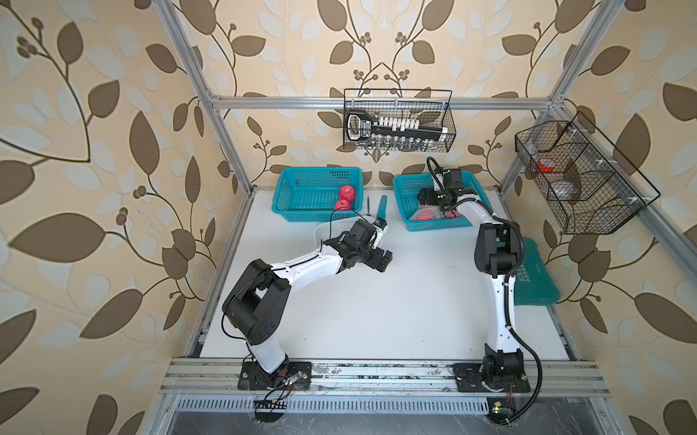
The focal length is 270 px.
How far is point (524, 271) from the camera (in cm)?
90.4
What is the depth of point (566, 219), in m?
0.651
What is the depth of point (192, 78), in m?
0.862
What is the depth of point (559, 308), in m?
0.926
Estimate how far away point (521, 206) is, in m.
1.157
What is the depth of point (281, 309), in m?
0.480
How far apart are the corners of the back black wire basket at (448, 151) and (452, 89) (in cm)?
20.4
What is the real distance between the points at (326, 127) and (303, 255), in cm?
61.8
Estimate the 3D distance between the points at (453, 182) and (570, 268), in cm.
47.5
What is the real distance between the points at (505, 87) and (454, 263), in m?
0.632
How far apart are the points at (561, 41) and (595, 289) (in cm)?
74.9
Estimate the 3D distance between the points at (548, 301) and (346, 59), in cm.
101.0
